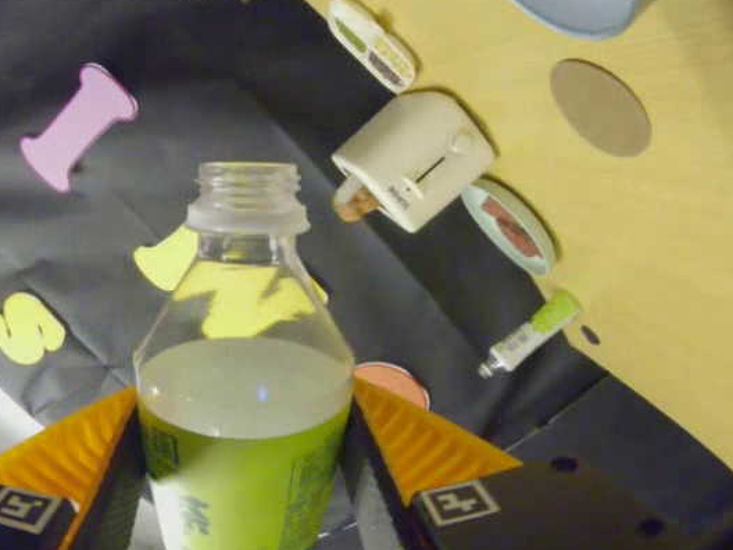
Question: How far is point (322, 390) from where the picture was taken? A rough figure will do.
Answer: 4 inches

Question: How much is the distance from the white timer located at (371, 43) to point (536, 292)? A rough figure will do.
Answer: 27 inches

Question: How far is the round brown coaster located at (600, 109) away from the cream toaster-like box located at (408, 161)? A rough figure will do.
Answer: 11 inches

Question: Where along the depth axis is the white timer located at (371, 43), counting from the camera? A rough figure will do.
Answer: 23 inches

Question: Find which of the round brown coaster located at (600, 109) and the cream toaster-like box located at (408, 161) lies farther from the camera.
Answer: the cream toaster-like box

